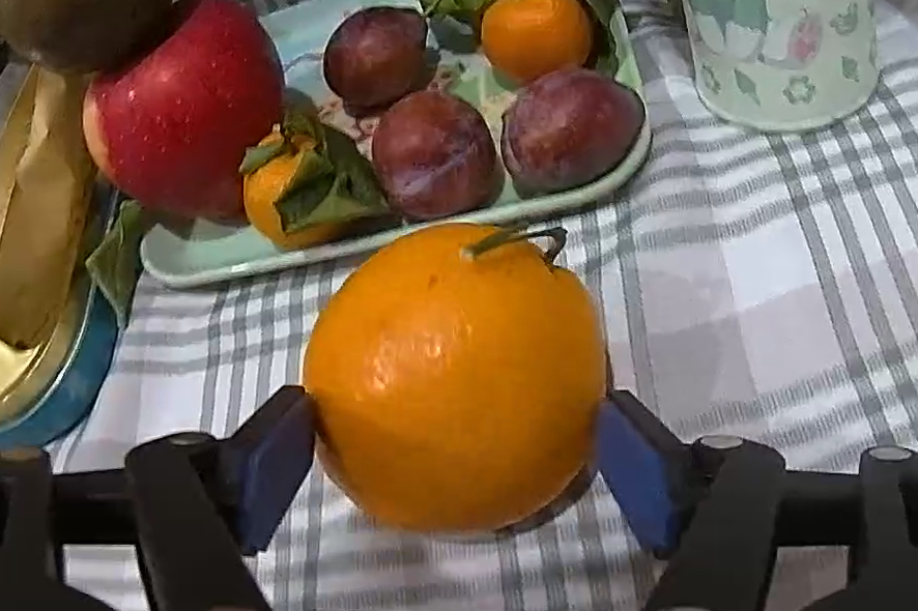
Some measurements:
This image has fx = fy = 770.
[INFO] pixel of the red apple: (x=187, y=105)
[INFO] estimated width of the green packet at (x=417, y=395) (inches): green packet not visible
[INFO] can see the pale green fruit tray: yes
